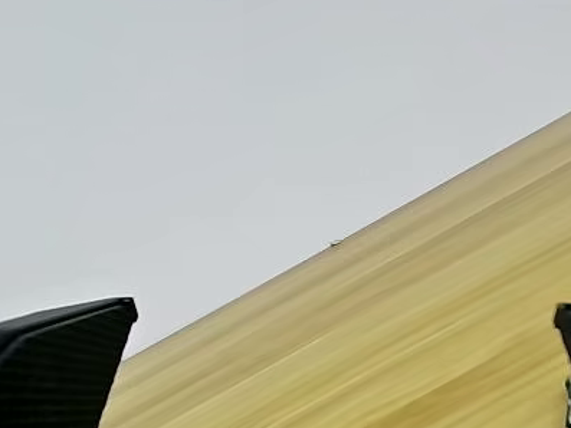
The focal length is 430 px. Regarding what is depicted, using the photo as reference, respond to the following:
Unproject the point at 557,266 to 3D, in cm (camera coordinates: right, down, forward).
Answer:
(25.1, 4.8, 37.8)

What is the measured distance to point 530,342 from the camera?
0.305 meters

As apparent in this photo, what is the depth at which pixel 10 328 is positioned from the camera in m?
0.065

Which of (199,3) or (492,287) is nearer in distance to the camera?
(492,287)

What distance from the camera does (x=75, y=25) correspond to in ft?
2.325

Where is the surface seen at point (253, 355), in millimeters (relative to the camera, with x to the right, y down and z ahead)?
(-41, 180, 541)

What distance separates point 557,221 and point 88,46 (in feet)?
2.261

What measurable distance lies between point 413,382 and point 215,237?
0.510 meters

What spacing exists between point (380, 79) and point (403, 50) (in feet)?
0.181

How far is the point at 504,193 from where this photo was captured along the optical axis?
0.601 metres

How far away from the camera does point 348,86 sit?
2.399 ft

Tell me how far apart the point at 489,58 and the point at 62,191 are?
2.406 feet

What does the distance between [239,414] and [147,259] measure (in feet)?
1.389

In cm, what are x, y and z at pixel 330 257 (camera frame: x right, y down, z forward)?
(7.8, 7.7, 75.2)

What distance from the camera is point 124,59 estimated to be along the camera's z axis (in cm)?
72.1

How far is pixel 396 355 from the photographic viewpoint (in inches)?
14.94

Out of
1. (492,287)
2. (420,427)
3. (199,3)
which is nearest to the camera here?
(420,427)

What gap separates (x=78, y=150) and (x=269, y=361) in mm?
477

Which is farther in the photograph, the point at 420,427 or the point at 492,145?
the point at 492,145

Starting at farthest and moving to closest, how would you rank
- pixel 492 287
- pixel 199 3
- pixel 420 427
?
pixel 199 3 → pixel 492 287 → pixel 420 427

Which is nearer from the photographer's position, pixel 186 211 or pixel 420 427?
pixel 420 427

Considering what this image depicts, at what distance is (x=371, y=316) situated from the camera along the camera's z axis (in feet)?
1.556

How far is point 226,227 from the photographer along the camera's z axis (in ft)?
2.547
